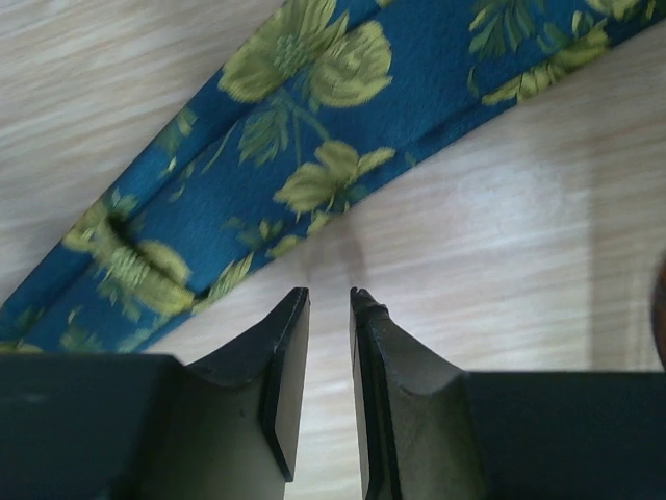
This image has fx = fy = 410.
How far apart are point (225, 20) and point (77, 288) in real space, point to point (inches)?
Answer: 4.2 in
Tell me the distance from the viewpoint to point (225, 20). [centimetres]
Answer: 11.6 cm
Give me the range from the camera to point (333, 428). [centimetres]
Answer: 19.5 cm
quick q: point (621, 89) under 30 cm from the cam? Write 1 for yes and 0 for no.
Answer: 1
